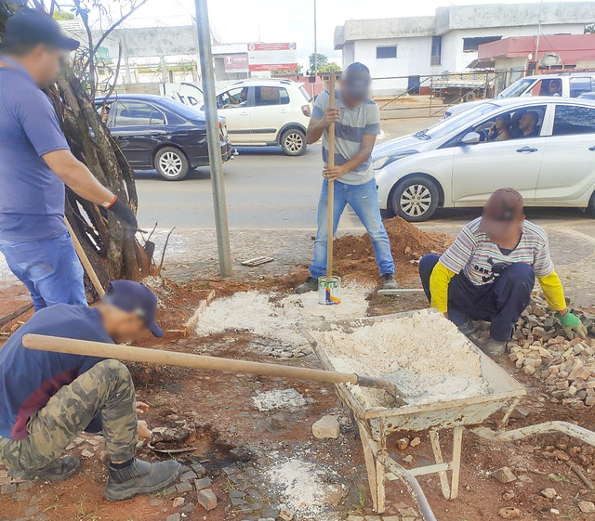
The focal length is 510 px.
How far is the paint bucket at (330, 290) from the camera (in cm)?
481.6
